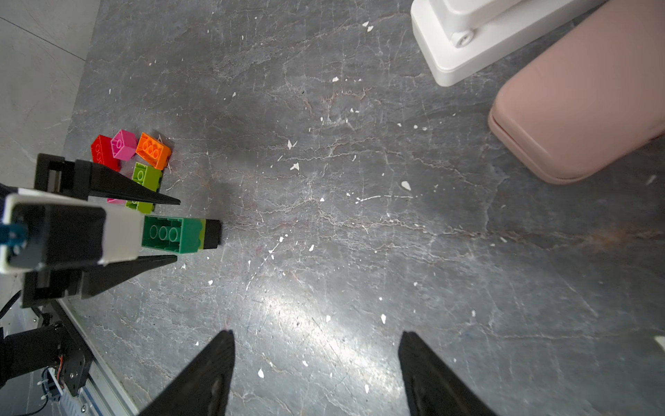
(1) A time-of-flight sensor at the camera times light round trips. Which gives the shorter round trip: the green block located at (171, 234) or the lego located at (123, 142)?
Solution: The green block
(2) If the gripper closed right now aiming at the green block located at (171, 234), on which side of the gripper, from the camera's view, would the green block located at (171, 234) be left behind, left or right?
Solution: Left
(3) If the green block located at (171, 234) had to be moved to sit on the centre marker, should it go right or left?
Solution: Right
